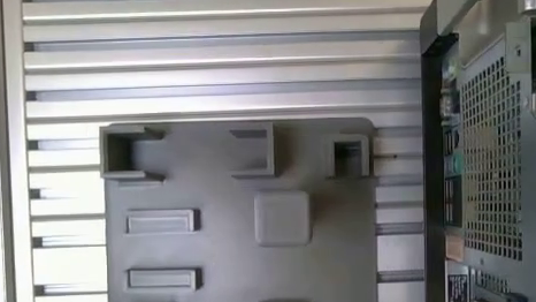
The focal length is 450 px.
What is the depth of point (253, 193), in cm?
36.3
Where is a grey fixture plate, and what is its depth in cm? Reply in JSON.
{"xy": [242, 221], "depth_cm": 36.4}
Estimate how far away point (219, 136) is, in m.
0.363
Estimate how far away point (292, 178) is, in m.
0.364
